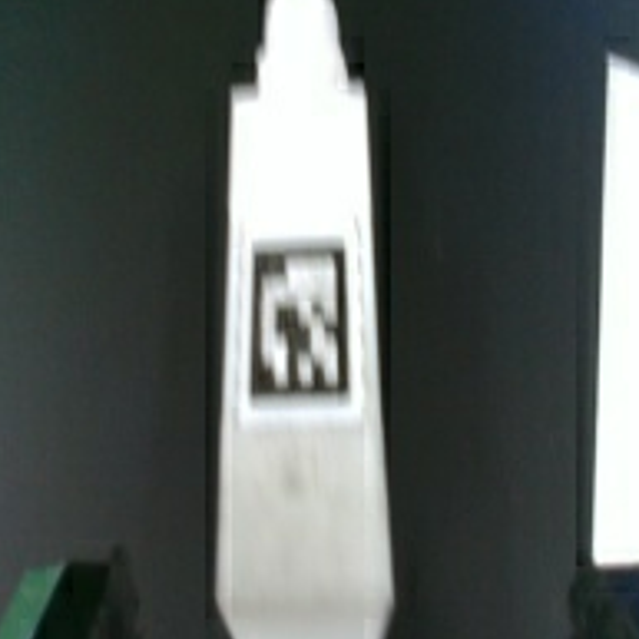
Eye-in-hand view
point [306, 110]-to-point [61, 137] depth gap ... 3.9 centimeters.
measured depth of point [372, 107] ... 16.0 centimeters.
depth reading for point [511, 130] ... 15.7 centimeters.
point [196, 620] camera depth ... 12.1 centimeters.
distance camera to point [61, 81] ... 16.5 centimeters.
